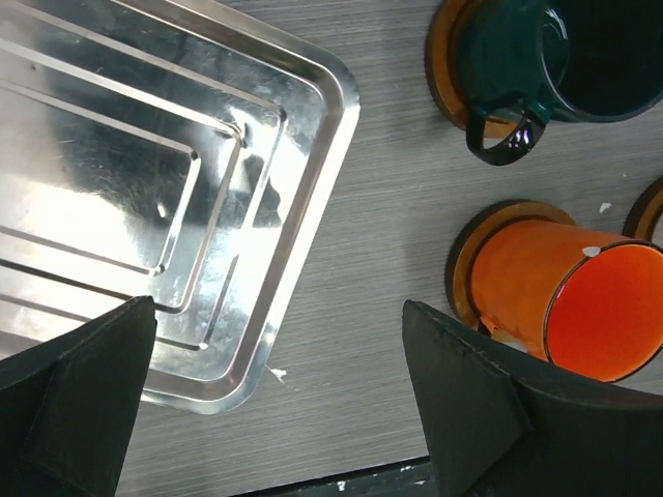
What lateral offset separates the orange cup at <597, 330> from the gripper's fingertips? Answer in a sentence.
The side-to-side move that centers the gripper on the orange cup at <597, 330> is 19.5 centimeters right.
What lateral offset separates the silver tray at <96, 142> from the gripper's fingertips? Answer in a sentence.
The side-to-side move that centers the gripper on the silver tray is 11.4 centimeters left.
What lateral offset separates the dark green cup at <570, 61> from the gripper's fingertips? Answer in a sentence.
The side-to-side move that centers the gripper on the dark green cup at <570, 61> is 18.9 centimeters right.
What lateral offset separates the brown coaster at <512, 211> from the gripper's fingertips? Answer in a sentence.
The side-to-side move that centers the gripper on the brown coaster at <512, 211> is 16.5 centimeters right.
